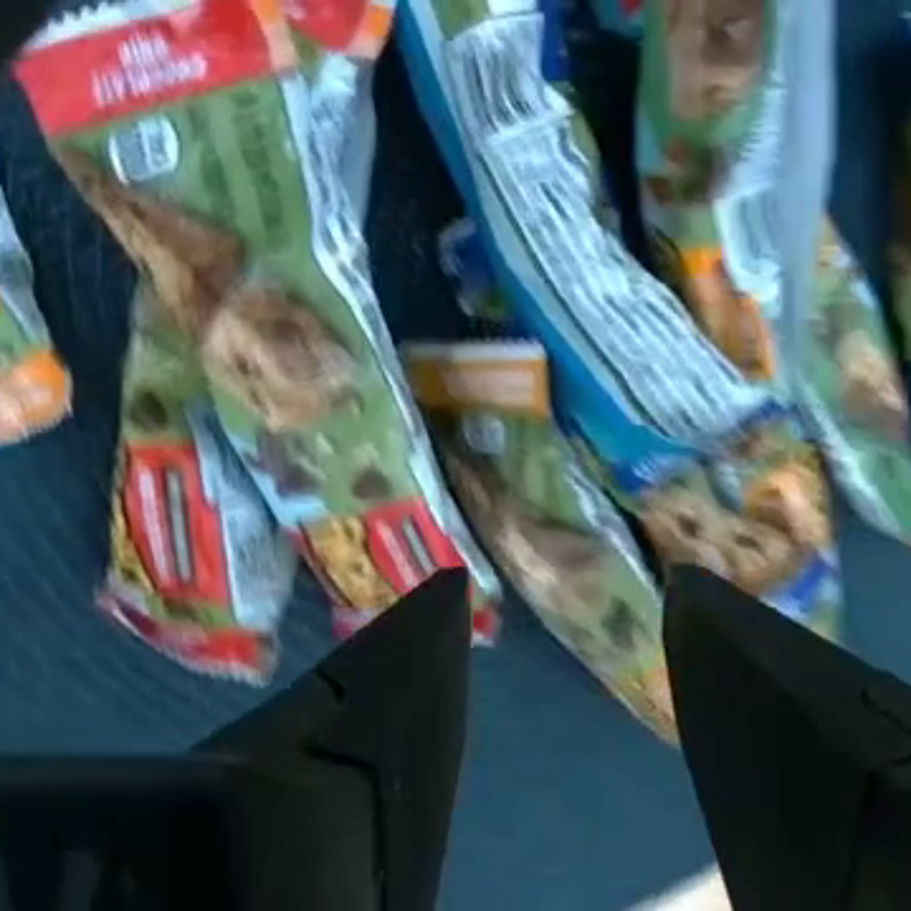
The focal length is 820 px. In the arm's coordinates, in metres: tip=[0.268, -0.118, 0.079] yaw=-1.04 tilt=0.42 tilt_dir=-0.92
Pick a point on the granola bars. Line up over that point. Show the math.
Granola bars: pixel (520, 380)
Where the gripper would land: (435, 482)
Offset right in the image ≈ 0.019 m
Offset up in the image ≈ 0.019 m
Image right, in the arm's axes = (cos(yaw), sin(yaw)) = (cos(-1.04), sin(-1.04)) = (0.506, -0.862)
Image up, in the arm's axes = (-sin(yaw), cos(yaw)) = (0.862, 0.506)
Move = offset right × image right + offset up × image up = 0.019 × (0.506, -0.862) + 0.019 × (0.862, 0.506) = (0.026, -0.007) m
New position = tip + move = (0.268, -0.118) + (0.026, -0.007) = (0.294, -0.125) m
Distance to move = √(0.026² + (-0.007)²) = 0.027 m
Lined up before the move (within 0.02 m)? 0.027 ≥ 0.02, so no
